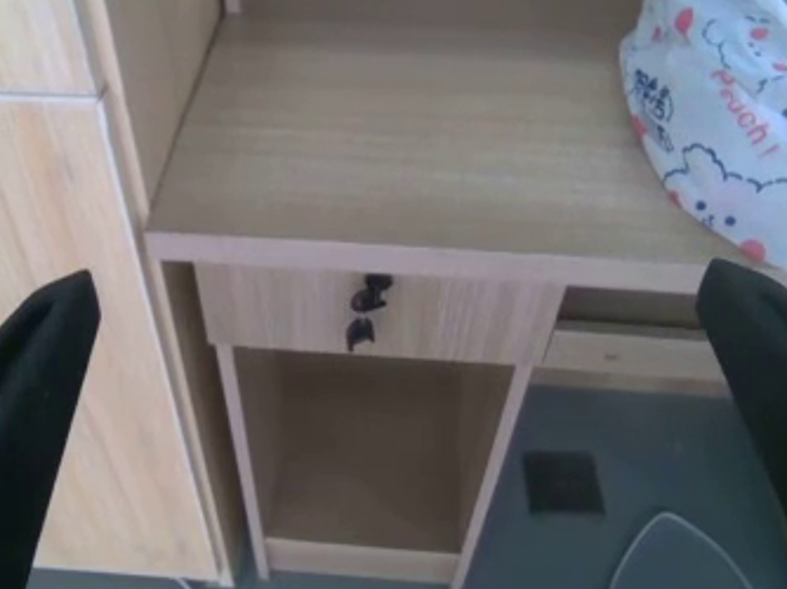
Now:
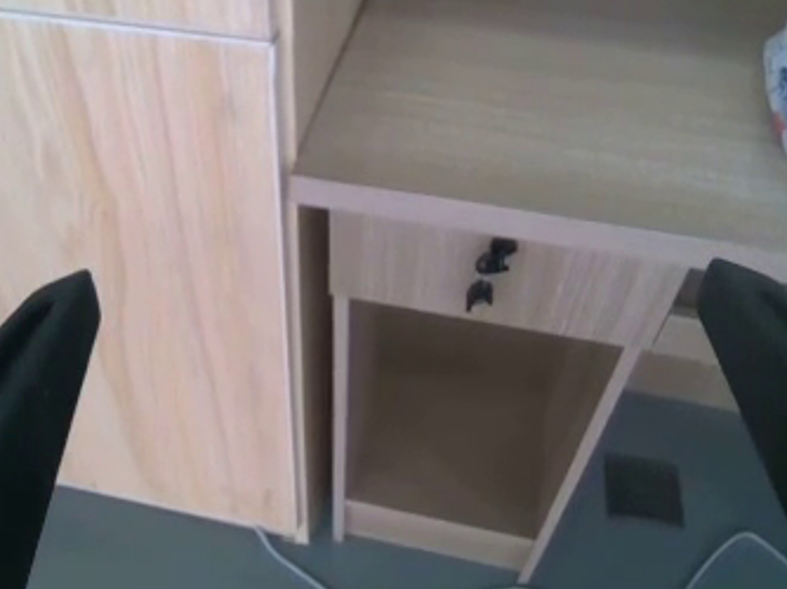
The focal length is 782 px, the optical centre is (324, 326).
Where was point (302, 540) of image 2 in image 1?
[227, 584]
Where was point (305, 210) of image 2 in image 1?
[167, 265]
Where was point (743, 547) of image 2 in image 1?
[663, 528]
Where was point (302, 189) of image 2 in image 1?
[160, 244]
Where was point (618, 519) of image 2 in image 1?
[541, 516]
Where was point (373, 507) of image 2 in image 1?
[294, 542]
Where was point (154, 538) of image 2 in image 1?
out of view
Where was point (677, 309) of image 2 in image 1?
[563, 325]
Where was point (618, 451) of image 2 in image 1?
[535, 448]
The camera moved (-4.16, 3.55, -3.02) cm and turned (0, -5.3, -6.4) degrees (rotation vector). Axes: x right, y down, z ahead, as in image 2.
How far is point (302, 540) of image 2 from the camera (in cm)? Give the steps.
Same point in image 1: (227, 584)
Lens distortion: small
Corrected for the turn = (227, 584) rotated by (0, 5.3, 6.4) degrees = (272, 573)
Disparity in y = 573 − 540 = 33 px
Pixels from centre = 573 − 326 = 247 px
Depth = (focal length × move down − pixels from centre × move ahead) ÷ disparity = (782 × 3.55 − 247 × (-3.02)) ÷ 33 = (2776.1 − (-745.94)) ÷ 33 = 3522.04 ÷ 33 = 106.7 cm
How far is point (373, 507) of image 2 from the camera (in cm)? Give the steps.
Same point in image 1: (294, 542)
Lens distortion: small
Corrected for the turn = (294, 542) rotated by (0, 5.3, 6.4) degrees = (342, 541)
Disparity in y = 541 − 507 = 34 px
Pixels from centre = 541 − 326 = 215 px
Depth = (focal length × move down − pixels from centre × move ahead) ÷ disparity = (782 × 3.55 − 215 × (-3.02)) ÷ 34 = (2776.1 − (-649.3)) ÷ 34 = 3425.4 ÷ 34 = 100.7 cm
